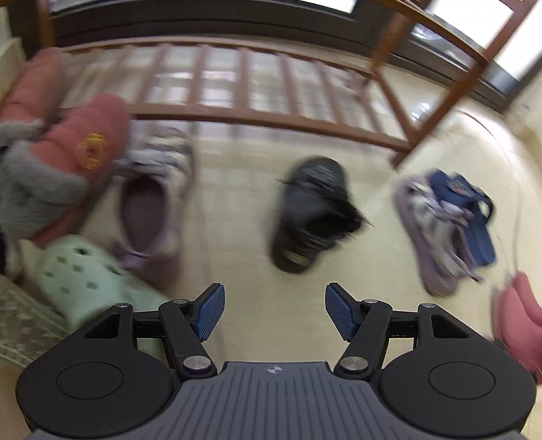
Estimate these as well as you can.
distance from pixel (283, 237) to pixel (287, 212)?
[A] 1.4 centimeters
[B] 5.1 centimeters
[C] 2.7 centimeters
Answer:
[C] 2.7 centimeters
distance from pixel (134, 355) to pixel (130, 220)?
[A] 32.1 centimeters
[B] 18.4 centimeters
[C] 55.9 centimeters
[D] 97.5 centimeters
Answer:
[B] 18.4 centimeters
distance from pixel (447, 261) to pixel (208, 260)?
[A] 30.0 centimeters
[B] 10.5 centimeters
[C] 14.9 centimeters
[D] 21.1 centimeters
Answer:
[A] 30.0 centimeters
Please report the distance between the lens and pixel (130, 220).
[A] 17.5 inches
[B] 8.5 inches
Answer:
[B] 8.5 inches
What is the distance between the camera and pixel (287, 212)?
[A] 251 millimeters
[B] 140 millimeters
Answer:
[A] 251 millimeters
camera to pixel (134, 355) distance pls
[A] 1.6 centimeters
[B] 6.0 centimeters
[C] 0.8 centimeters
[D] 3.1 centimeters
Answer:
[B] 6.0 centimeters
